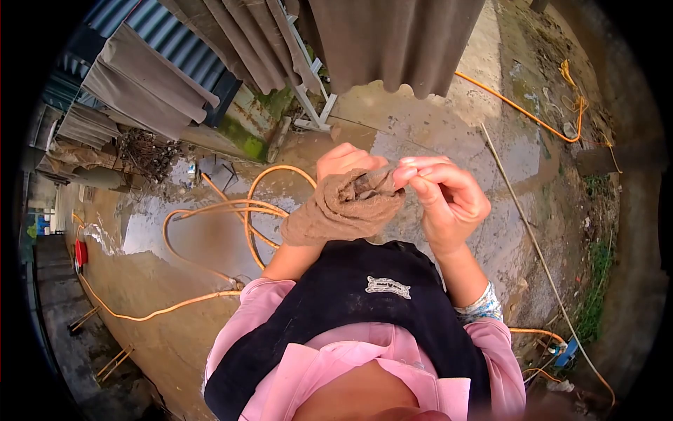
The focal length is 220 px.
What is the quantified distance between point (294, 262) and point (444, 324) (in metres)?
0.244

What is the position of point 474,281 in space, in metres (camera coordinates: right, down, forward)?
(0.186, 0.090, 0.266)

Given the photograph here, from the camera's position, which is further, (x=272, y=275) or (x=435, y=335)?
(x=272, y=275)

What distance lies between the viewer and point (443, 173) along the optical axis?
0.531 ft

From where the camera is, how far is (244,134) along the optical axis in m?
1.059

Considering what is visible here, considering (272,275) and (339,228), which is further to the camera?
(272,275)

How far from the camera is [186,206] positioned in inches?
58.21

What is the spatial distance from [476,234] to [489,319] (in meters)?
1.291

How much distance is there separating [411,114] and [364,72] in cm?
102.6

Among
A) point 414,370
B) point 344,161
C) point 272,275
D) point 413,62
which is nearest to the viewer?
point 414,370

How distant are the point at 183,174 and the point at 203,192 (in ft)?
1.057

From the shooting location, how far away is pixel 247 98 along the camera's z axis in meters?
0.965

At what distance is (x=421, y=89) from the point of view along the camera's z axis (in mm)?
503

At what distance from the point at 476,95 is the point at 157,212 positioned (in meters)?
3.040

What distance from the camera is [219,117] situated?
2.414ft

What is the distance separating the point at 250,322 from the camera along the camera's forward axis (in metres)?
0.220

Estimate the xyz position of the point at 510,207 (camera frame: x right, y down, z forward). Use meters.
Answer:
(1.283, -0.097, 1.335)

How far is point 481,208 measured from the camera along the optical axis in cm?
17.4

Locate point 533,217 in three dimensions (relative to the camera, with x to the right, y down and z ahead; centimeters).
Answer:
(156.9, -2.1, 130.6)

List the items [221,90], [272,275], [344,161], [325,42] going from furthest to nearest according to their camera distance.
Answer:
1. [221,90]
2. [325,42]
3. [272,275]
4. [344,161]

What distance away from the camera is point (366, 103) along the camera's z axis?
141.7cm

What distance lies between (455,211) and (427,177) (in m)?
0.052

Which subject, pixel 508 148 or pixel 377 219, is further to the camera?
pixel 508 148
